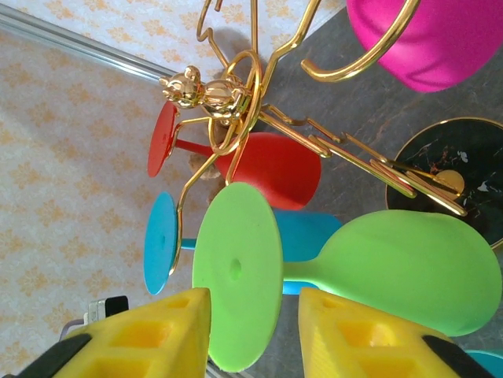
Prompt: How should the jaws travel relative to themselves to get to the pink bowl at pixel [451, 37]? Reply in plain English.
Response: Expressed in the hand's own frame, the displacement to the pink bowl at pixel [451, 37] is 12.5 centimetres right, 7.3 centimetres up and 14.7 centimetres forward.

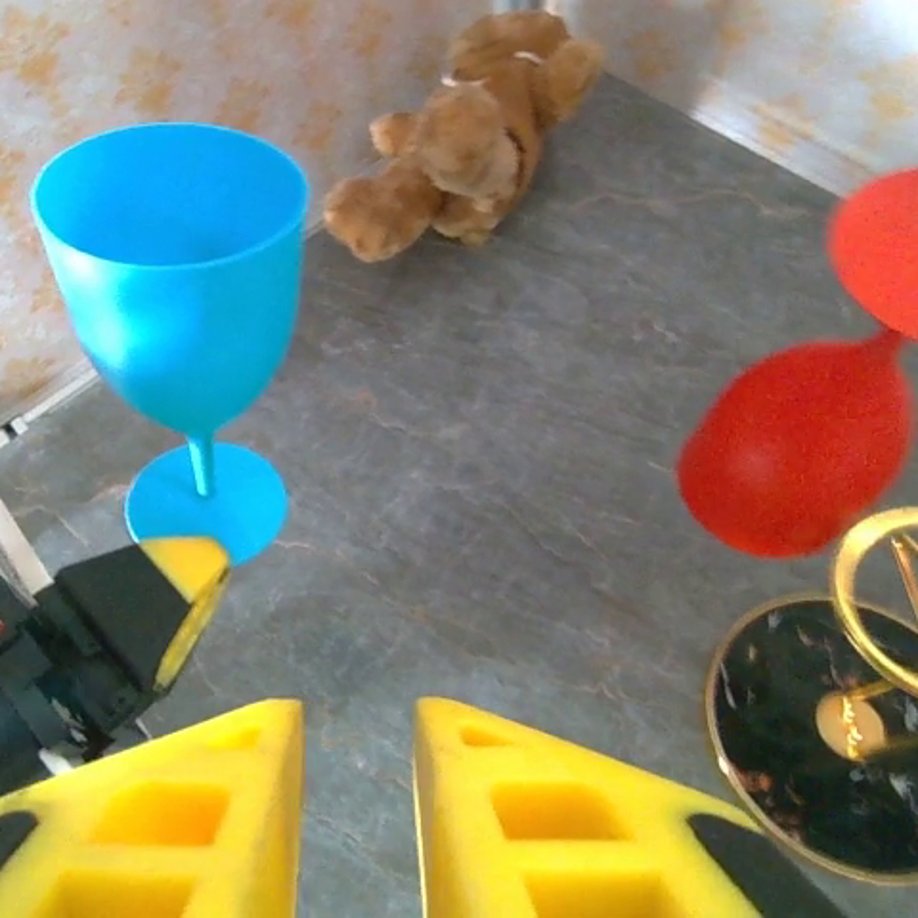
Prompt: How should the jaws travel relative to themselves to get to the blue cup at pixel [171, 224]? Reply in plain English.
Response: Expressed in the hand's own frame, the displacement to the blue cup at pixel [171, 224] is 6.9 centimetres left, 2.8 centimetres up and 21.1 centimetres forward.

